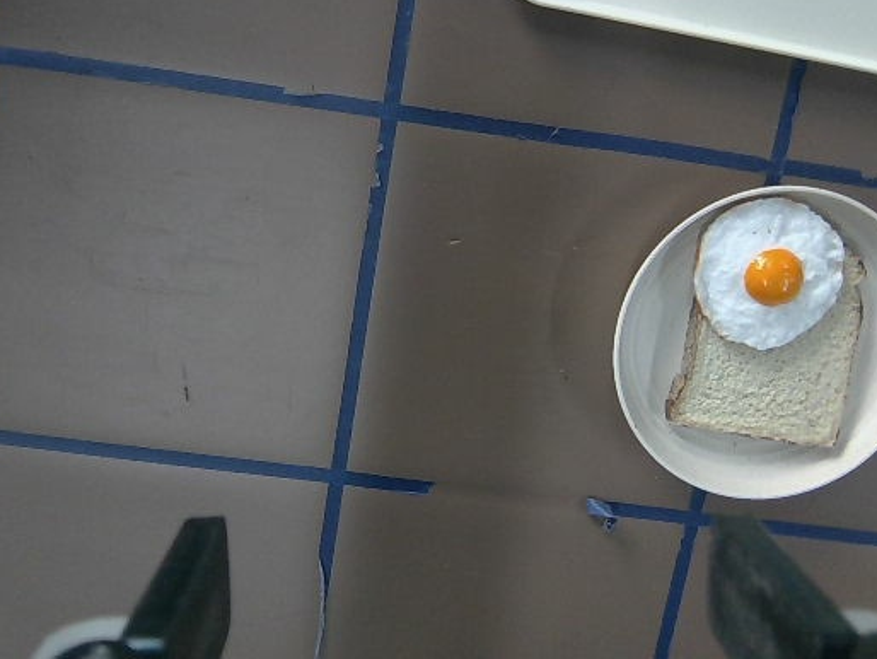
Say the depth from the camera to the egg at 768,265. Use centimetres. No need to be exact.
Approximately 47 cm.
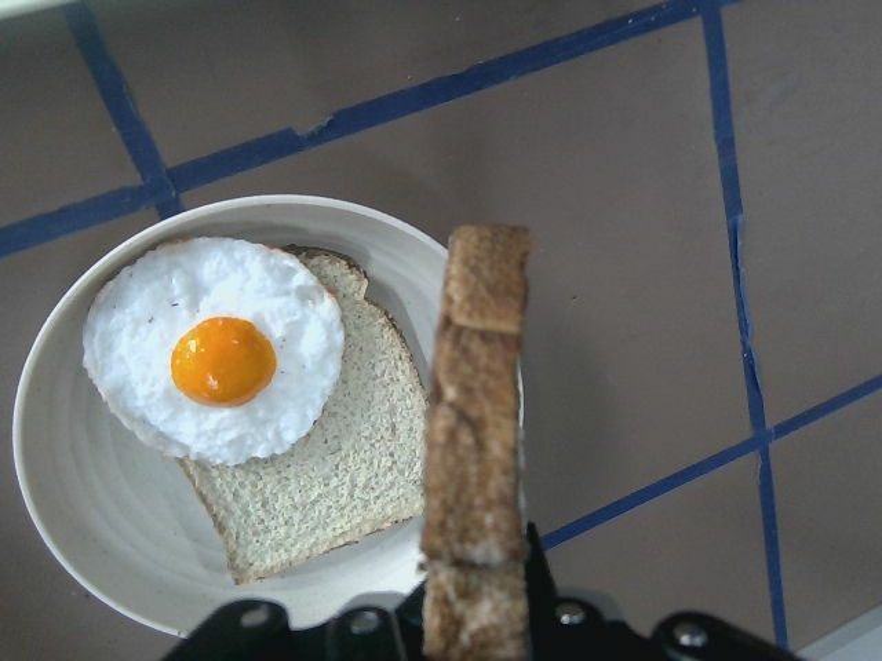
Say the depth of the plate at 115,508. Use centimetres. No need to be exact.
Approximately 26 cm.
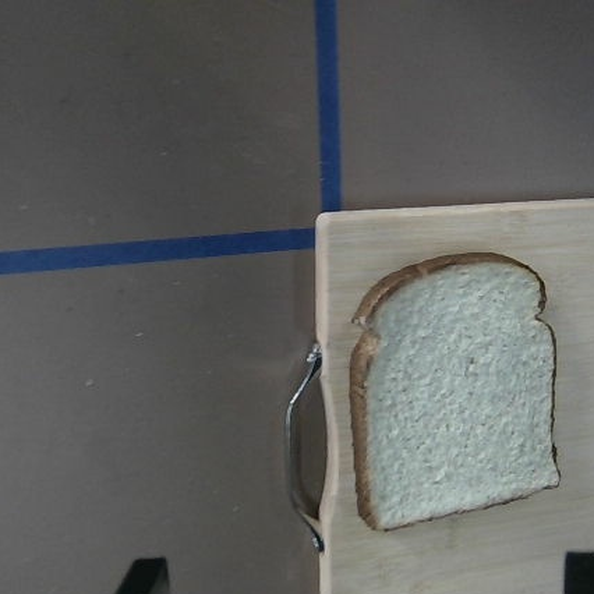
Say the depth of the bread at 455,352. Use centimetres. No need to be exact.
Approximately 31 cm.
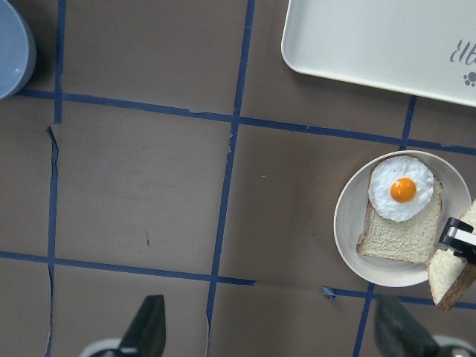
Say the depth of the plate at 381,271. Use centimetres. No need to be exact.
Approximately 51 cm.
